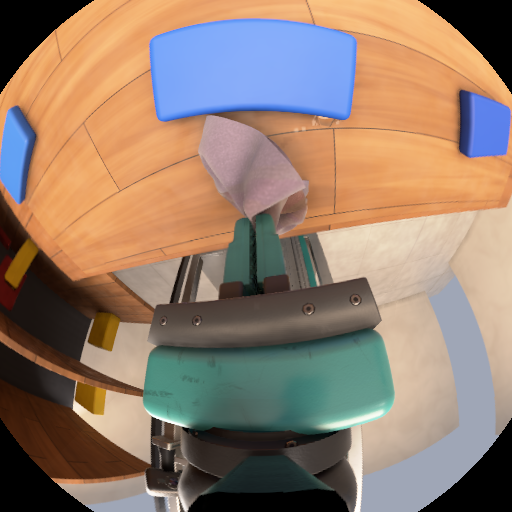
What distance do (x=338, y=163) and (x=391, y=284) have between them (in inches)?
89.46

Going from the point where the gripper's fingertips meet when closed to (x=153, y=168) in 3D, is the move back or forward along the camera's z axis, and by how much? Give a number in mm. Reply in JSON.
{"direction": "forward", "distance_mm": 35}

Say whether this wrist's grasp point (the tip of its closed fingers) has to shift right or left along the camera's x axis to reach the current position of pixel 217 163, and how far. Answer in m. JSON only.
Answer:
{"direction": "left", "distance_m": 0.032}

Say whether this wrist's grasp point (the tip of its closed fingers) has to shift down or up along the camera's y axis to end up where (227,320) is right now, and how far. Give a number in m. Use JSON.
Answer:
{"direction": "down", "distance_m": 0.038}

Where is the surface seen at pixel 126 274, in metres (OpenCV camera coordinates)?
(-1.311, 0.187, 1.519)

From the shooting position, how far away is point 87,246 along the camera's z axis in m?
0.248

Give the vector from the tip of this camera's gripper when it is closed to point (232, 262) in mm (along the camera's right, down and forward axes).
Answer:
(-14, 17, -38)

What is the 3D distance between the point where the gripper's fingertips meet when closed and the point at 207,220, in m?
0.118

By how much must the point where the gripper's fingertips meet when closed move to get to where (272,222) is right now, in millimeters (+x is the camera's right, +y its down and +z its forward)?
(8, -6, -22)

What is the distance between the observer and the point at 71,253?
0.260 metres

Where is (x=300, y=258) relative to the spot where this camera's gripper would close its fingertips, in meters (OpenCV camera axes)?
(0.141, 0.022, 0.444)

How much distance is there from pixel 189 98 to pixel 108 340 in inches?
48.69

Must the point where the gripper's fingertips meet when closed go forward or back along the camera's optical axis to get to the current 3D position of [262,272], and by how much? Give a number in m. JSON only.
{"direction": "back", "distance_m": 0.046}

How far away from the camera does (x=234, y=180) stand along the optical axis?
13.3cm

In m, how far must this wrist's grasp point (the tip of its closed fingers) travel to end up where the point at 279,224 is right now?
0.076

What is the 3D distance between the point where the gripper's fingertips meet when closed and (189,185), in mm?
116

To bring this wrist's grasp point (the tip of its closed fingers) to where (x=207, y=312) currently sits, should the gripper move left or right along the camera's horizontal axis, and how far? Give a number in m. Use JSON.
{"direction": "left", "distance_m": 0.022}

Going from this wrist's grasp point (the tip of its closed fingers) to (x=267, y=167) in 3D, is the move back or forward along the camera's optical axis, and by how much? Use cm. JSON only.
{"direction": "back", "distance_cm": 3.6}

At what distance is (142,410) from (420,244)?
3.431m

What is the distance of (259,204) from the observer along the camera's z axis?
9.9 centimetres
